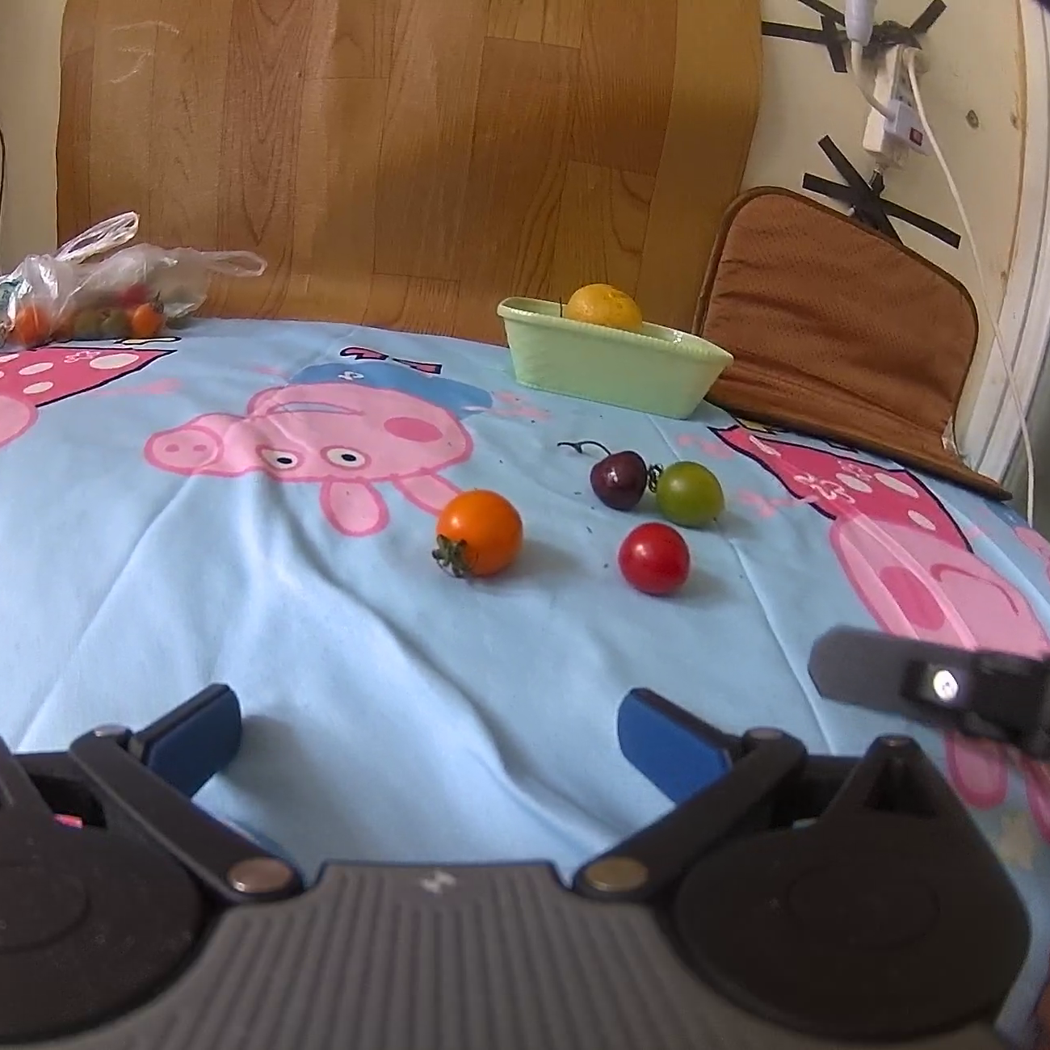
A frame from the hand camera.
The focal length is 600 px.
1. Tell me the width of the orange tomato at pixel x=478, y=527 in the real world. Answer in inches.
1.2 in.
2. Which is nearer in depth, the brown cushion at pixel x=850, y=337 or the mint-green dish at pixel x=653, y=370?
The mint-green dish.
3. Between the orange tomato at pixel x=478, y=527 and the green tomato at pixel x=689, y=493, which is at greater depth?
The green tomato.
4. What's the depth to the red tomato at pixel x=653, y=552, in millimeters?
206 mm.
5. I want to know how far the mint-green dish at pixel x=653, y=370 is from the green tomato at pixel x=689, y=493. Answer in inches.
6.7 in.
